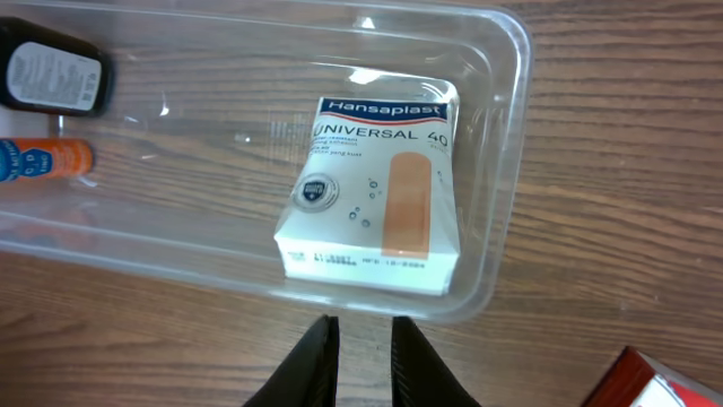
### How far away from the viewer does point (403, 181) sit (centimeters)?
approx. 17.2 centimeters

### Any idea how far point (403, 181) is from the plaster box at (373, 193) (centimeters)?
approx. 1.6 centimeters

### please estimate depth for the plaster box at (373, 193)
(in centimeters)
approx. 16.8 centimeters

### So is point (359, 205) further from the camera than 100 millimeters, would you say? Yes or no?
yes

